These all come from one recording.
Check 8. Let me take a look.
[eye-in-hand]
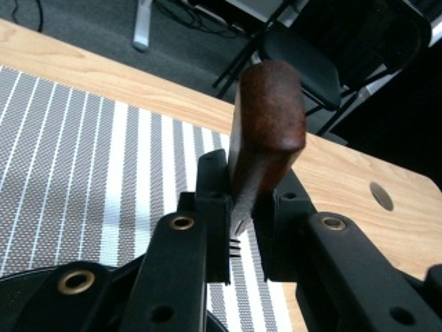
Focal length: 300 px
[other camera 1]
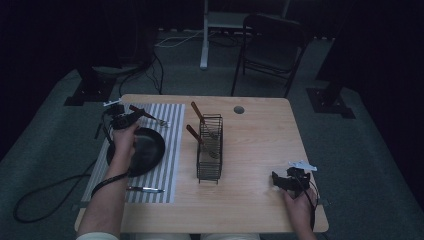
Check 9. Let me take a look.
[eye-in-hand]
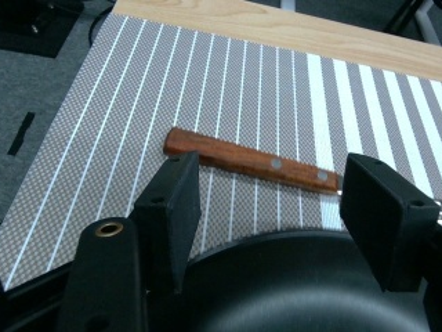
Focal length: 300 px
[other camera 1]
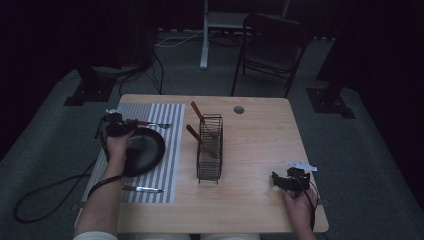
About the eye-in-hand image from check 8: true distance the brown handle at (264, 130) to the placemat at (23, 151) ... 20 cm.
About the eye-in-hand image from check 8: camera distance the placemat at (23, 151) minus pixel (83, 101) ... -5 cm.
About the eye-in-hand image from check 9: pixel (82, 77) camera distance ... 19 cm.
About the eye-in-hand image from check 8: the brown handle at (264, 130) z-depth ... 6 cm.
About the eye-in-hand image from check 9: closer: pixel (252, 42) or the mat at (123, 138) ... The mat at (123, 138).
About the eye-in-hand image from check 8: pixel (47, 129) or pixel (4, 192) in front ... Pixel (4, 192).
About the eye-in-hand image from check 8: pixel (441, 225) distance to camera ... 50 cm.
